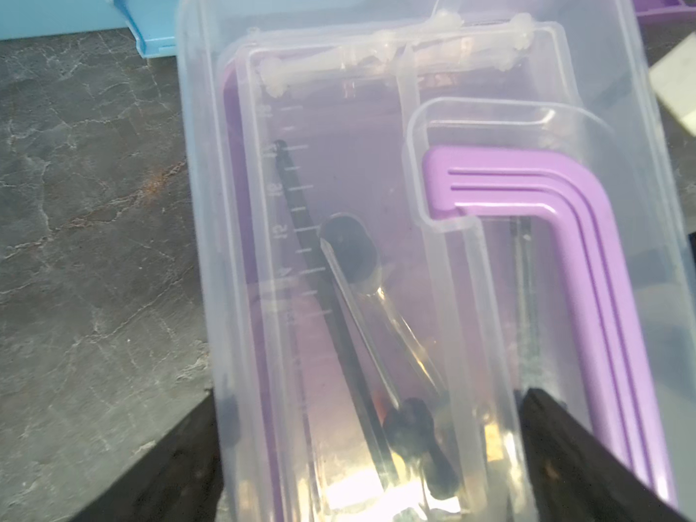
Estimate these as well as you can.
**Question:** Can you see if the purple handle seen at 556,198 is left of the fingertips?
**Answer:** no

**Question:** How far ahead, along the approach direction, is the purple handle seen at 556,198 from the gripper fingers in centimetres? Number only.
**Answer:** 2.8

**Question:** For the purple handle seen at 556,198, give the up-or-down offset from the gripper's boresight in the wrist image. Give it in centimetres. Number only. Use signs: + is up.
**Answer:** 5.0

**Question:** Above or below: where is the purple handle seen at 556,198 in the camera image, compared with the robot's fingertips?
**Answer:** above

